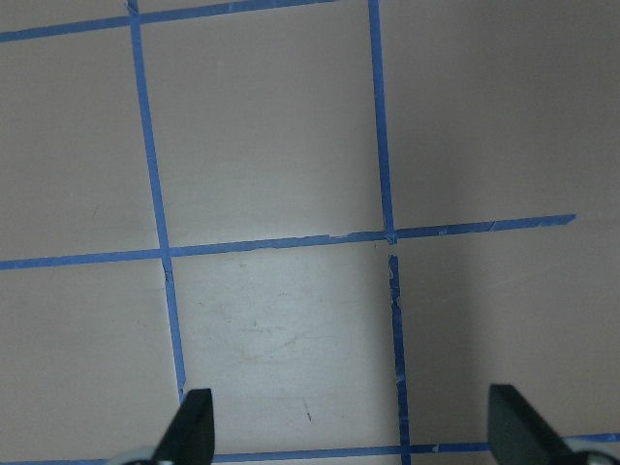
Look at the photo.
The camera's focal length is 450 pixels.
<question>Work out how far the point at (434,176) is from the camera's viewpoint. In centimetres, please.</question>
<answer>Depth: 45.9 centimetres.</answer>
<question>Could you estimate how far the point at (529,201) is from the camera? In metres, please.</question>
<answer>Approximately 0.457 metres.</answer>
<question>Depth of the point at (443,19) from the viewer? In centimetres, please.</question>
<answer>Looks like 43.9 centimetres.</answer>
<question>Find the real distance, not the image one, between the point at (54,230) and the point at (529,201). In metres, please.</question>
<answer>That's roughly 0.504 metres.</answer>
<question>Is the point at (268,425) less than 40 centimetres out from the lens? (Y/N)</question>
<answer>N.</answer>
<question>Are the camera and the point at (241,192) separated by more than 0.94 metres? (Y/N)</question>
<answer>N.</answer>
